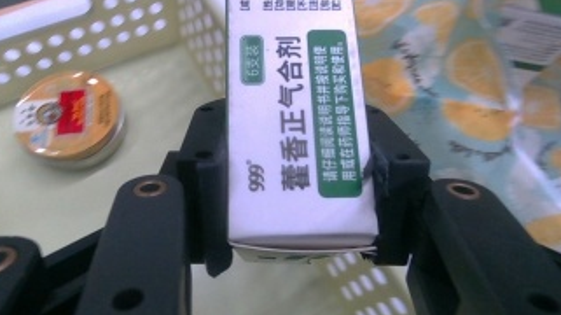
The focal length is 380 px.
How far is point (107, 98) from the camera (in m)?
0.261
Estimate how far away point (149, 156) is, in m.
0.269
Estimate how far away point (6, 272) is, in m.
0.058
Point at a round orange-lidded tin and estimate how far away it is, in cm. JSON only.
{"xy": [69, 114], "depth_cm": 25.5}
